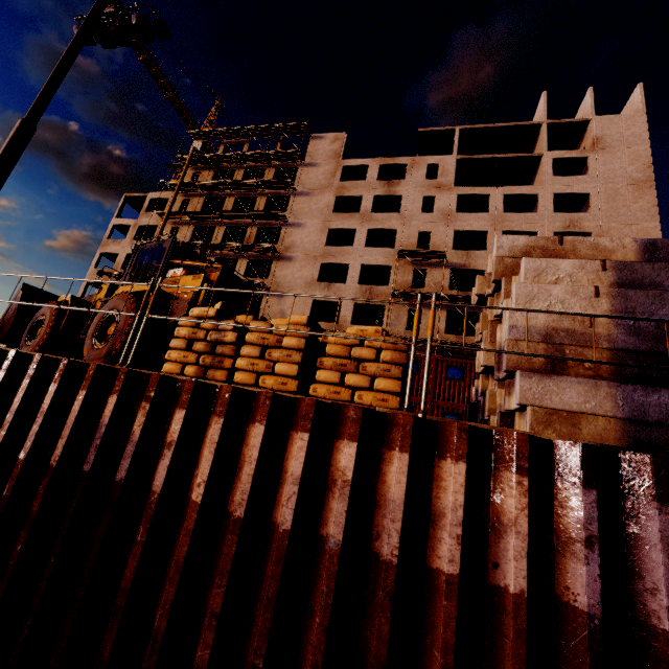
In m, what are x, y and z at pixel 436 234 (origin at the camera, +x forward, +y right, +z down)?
(30.83, 9.39, -9.20)

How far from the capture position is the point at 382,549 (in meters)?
2.96

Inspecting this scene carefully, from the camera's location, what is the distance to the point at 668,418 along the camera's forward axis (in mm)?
3320

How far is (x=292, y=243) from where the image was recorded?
112 feet

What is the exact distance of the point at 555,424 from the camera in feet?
11.6

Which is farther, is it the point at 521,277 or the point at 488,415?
the point at 488,415

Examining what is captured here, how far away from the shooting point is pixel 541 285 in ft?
13.4

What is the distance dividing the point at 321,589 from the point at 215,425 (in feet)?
6.10

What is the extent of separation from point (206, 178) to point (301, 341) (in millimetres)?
43003

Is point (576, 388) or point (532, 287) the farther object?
point (532, 287)

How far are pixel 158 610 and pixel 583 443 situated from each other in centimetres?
420

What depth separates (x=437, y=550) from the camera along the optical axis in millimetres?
2893

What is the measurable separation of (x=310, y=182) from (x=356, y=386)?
36.3 meters

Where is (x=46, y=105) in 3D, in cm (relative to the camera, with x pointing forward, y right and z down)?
(880, -757, -603)

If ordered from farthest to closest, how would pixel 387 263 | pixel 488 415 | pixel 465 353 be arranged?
pixel 387 263, pixel 465 353, pixel 488 415

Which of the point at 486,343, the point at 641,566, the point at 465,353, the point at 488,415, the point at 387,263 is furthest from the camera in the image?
the point at 387,263

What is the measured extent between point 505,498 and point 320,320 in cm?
3290

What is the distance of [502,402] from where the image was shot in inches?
185

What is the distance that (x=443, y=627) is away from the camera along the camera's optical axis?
8.71 ft

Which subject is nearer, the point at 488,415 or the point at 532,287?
the point at 532,287

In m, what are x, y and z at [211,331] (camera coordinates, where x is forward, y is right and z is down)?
(5.48, -2.01, -0.04)

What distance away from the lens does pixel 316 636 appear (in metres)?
2.82

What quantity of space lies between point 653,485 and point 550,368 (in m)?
1.38
